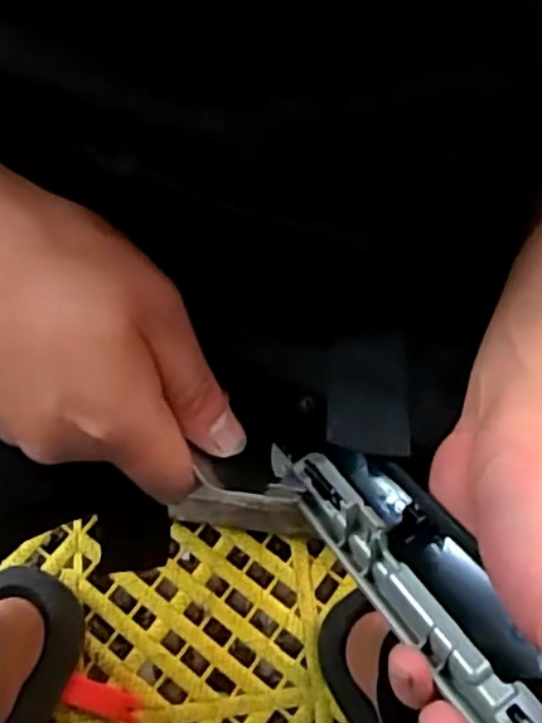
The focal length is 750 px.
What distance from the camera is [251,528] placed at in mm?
699

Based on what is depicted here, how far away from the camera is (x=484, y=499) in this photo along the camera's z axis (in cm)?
24.2

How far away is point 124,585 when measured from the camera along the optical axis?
0.683m

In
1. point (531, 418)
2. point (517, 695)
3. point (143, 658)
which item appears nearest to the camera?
point (517, 695)

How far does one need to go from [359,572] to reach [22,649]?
1.403 ft

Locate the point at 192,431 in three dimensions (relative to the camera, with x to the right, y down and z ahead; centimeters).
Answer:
(-2.9, 2.5, 27.7)

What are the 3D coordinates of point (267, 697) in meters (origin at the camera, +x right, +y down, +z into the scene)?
(-0.002, 0.281, 0.642)

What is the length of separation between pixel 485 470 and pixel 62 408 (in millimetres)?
139

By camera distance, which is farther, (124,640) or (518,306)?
(124,640)

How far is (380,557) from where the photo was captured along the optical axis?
0.263m

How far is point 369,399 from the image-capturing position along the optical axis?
11.78 inches

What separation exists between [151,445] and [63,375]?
0.039 meters

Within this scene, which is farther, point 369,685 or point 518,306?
point 369,685

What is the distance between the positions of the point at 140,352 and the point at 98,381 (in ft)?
0.058

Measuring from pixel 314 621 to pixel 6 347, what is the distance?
499mm

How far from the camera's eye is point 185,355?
26.8 cm

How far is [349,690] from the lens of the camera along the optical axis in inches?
24.46

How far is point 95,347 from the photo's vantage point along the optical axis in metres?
0.242

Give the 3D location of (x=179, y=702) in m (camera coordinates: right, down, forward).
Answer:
(-0.078, 0.292, 0.658)

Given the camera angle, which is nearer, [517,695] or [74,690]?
[517,695]

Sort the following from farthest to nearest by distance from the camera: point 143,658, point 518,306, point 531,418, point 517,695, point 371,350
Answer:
point 143,658
point 371,350
point 518,306
point 531,418
point 517,695

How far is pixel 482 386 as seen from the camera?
0.896 ft
